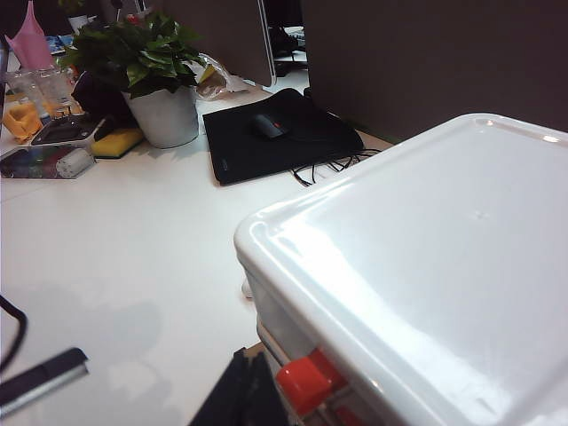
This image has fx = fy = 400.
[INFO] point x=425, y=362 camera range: 11.1 cm
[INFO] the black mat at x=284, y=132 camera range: 82.3 cm
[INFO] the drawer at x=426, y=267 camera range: 14.0 cm
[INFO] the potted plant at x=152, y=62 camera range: 76.9 cm
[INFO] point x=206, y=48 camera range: 136.4 cm
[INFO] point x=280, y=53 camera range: 141.2 cm
